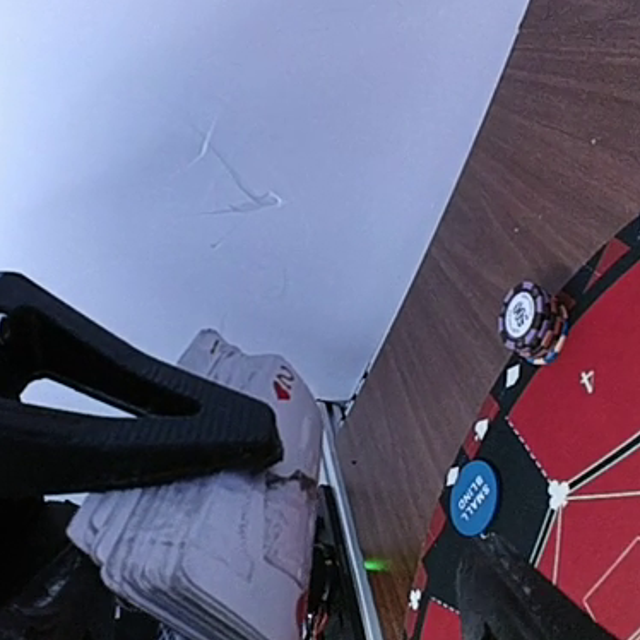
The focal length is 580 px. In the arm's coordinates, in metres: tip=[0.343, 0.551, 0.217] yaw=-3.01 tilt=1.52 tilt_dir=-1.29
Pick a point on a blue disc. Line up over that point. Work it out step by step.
Blue disc: pixel (474, 497)
Going straight down, the gripper lands at: (284, 574)
Gap right in the image ≈ -0.149 m (measured in the arm's xy plane; from this camera angle, the point appears right of the landing spot)
Gap up in the image ≈ 0.150 m
Image right, in the arm's axes = (cos(yaw), sin(yaw)) = (cos(-3.01), sin(-3.01)) = (-0.991, -0.131)
Image up, in the arm's axes = (-sin(yaw), cos(yaw)) = (0.131, -0.991)
Move = gap right · image right + gap up · image up = -0.149 · (-0.991, -0.131) + 0.150 · (0.131, -0.991) = (0.167, -0.129) m
Goal = tip + move = (0.343, 0.551) + (0.167, -0.129) = (0.510, 0.422) m
Distance to move = √(0.167² + (-0.129)²) = 0.211 m
Lined up to begin with (within 0.02 m)? 0.211 ≥ 0.02, so no
